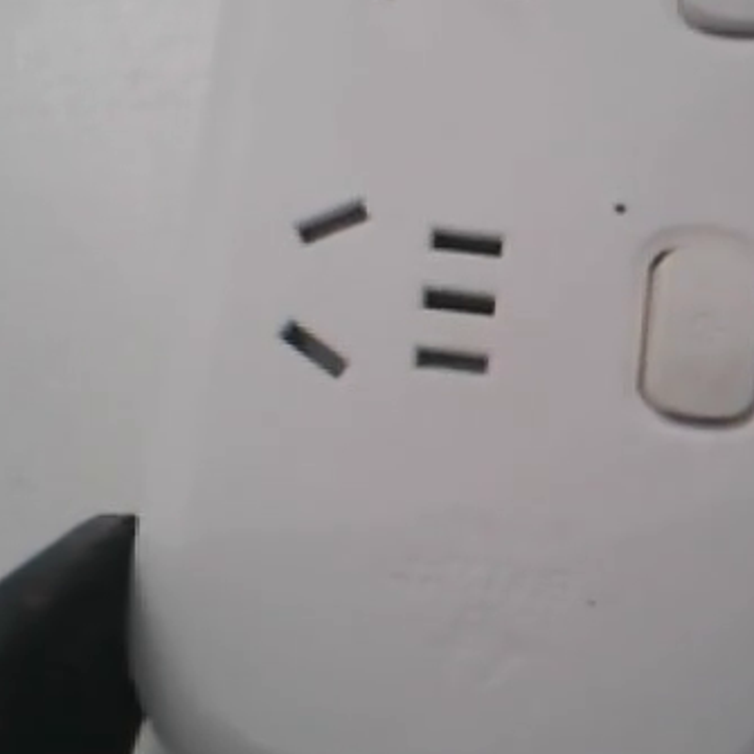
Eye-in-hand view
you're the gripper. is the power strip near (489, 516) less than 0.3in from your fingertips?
No.

